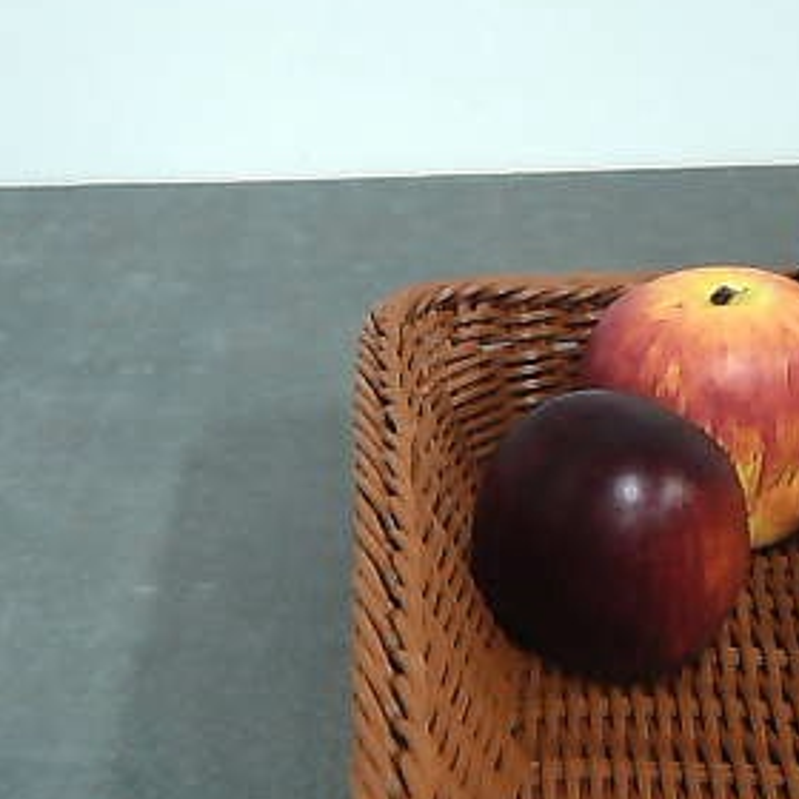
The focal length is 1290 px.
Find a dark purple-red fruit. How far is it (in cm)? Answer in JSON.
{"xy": [609, 512], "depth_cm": 28.6}
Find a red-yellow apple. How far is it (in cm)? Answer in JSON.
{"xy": [729, 343], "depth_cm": 32.1}
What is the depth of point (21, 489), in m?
0.424
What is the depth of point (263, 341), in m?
0.520
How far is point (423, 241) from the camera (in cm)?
61.6
